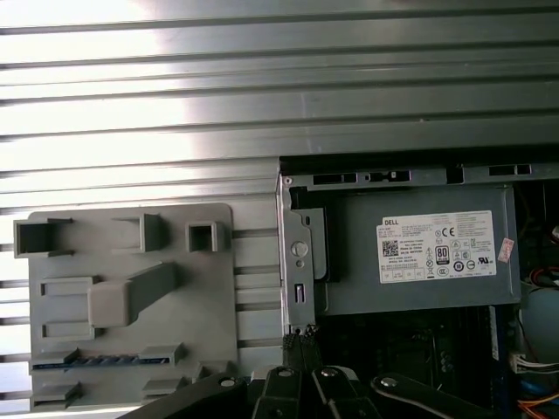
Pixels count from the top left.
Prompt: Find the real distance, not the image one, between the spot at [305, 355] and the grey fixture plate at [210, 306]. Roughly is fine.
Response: I'd say 25cm.

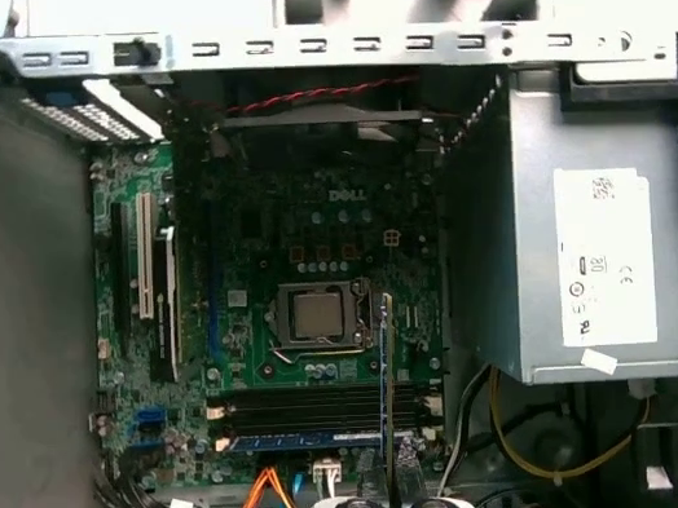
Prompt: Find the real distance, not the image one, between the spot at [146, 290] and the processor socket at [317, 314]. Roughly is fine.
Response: I'd say 12cm.

